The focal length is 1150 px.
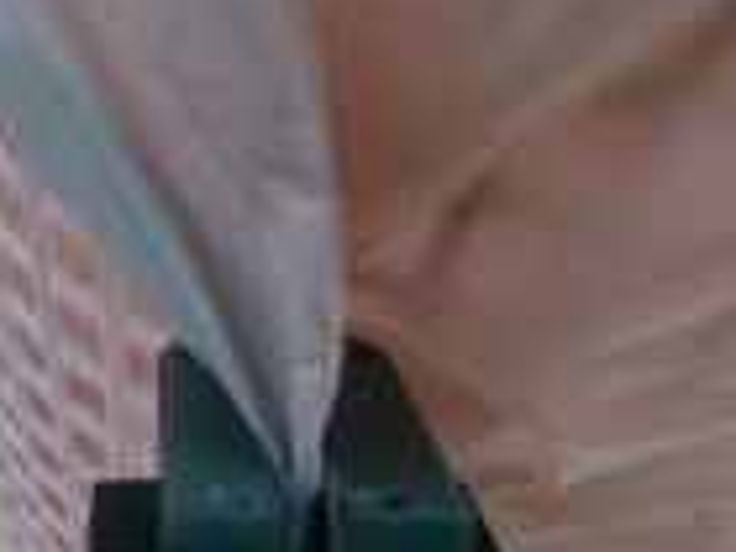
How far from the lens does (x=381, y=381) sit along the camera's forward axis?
10.0cm

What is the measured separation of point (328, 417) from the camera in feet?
0.301

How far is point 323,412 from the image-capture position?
3.60 inches

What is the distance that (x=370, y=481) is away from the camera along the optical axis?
8.2cm

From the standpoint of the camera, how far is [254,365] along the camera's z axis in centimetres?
9.2

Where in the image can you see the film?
[291, 291]

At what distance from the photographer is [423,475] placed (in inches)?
3.28

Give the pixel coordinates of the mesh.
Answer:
(39, 360)

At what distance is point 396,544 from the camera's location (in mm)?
79
